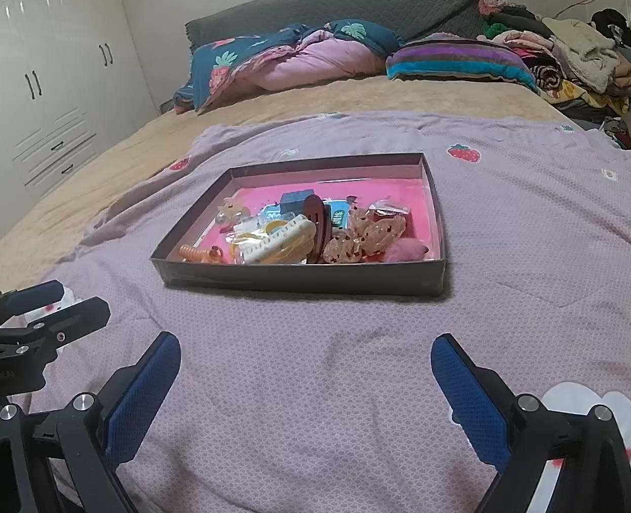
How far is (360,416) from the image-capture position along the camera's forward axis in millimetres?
188

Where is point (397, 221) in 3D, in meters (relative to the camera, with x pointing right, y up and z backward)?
(0.075, 0.032, -0.278)

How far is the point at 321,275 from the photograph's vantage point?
0.873ft

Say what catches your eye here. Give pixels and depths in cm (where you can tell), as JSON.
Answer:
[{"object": "scrunchie", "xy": [365, 235], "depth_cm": 29.6}, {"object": "bedspread", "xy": [535, 232], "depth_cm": 28.2}, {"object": "maroon clip", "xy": [316, 221]}, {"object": "orange spiral tie", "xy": [194, 254]}, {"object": "tray", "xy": [302, 276], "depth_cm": 27.2}]

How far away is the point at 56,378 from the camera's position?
244 mm

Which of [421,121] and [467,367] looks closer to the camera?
[467,367]

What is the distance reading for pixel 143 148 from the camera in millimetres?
1004

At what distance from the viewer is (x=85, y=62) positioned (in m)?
1.63

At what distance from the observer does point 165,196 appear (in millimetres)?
500

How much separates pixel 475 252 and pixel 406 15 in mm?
1968

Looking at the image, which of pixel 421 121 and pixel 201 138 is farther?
pixel 201 138

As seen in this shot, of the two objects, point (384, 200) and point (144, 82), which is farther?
point (144, 82)

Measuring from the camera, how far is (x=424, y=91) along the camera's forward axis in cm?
86.2

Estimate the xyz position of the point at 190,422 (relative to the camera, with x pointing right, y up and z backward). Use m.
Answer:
(-0.094, -0.127, -0.199)

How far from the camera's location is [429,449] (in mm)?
159

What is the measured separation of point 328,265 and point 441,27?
203.5 centimetres

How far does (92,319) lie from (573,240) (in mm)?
436
